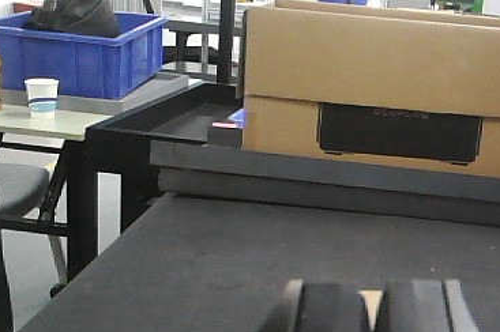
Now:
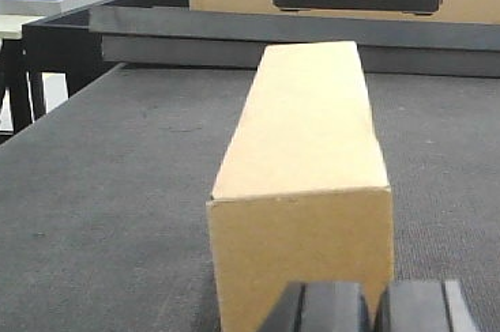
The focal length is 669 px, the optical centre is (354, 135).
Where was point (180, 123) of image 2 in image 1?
[223, 277]
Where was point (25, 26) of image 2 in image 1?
[88, 129]
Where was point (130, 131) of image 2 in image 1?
[177, 286]
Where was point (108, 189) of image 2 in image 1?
out of view
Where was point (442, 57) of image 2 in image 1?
[475, 208]
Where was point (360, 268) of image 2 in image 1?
out of view
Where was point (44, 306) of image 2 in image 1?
out of view
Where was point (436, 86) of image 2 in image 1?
[468, 239]
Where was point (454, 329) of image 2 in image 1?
on the gripper
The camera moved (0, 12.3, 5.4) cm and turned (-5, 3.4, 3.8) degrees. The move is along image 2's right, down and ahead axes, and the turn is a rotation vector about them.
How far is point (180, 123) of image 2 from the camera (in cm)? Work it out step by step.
Match in image 1: (223, 277)
Lens distortion: small
With the camera's turn undone = (223, 277) rotated by (5, -3.4, -3.8) degrees = (191, 228)
Parallax in y = 228 - 123 = 105 px
Pixels from centre = 228 - 135 = 93 px
Depth = (focal length * move down - pixels from centre * move ahead) / parallax = (669 * 12.3 - 93 * 5.4) / 105 = (8228.7 - 502.2) / 105 = 7726.5 / 105 = 73.6 cm
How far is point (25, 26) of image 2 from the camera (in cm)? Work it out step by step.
Match in image 1: (88, 129)
Lens distortion: small
With the camera's turn undone = (88, 129) rotated by (5, -3.4, -3.8) degrees = (38, 89)
Parallax in y = 89 - 26 = 63 px
Pixels from centre = 89 - 135 = -46 px
Depth = (focal length * move down - pixels from centre * move ahead) / parallax = (669 * 12.3 - (-46) * 5.4) / 63 = (8228.7 - (-248.4)) / 63 = 8477.1 / 63 = 134.6 cm
